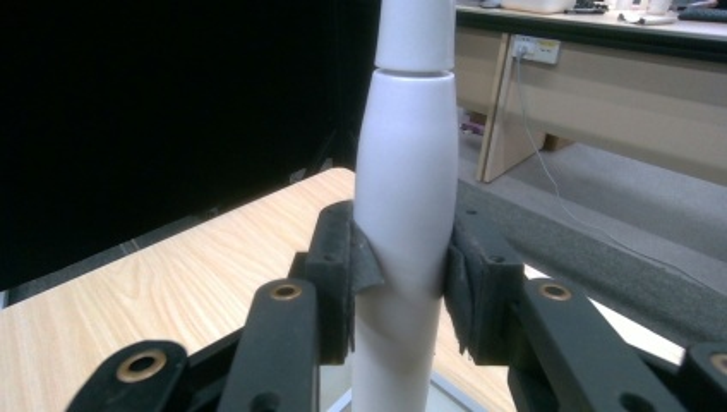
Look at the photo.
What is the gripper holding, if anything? It is holding a smooth white, rounded cylindrical object with a seam near the top.
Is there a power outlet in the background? Yes, there is an outlet with a cord plugged in at the upper right.
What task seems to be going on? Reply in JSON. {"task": "gripping a smooth white cylindrical object above a table"}
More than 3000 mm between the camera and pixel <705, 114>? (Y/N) N
